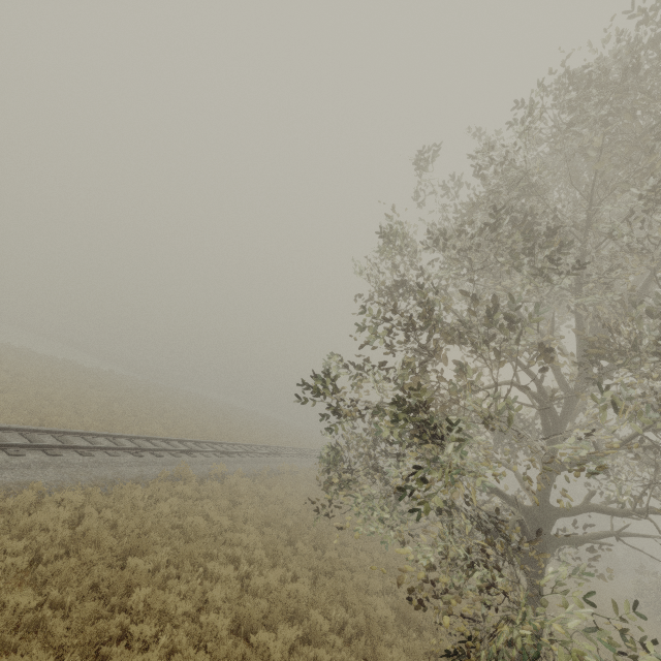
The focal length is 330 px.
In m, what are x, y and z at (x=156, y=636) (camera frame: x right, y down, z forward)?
(-3.26, 5.73, 6.18)

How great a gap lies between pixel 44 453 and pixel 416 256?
1330cm

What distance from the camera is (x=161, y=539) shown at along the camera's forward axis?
31.6 ft

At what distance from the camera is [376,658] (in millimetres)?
7445

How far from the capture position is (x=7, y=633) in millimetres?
5371

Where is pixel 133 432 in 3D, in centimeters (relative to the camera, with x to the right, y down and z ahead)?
(-1072, 554, 1800)

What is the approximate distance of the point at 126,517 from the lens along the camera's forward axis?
30.4 feet

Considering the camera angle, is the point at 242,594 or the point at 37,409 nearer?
the point at 242,594

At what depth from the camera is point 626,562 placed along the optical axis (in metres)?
32.4

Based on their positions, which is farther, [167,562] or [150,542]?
[167,562]

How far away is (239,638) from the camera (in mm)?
6547

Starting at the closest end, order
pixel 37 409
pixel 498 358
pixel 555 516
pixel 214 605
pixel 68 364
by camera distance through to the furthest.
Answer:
pixel 498 358, pixel 214 605, pixel 555 516, pixel 37 409, pixel 68 364

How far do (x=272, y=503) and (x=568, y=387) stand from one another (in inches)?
499

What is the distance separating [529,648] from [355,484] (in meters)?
6.44

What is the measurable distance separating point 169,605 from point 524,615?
631 centimetres

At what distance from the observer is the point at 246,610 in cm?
726

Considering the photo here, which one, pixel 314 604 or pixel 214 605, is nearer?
pixel 214 605

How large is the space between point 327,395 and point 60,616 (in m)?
5.97

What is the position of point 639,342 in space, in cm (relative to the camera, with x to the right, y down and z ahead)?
(548, 21, 586)

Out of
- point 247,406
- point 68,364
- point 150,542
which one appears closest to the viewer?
point 150,542

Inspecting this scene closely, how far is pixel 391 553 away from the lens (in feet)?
46.4
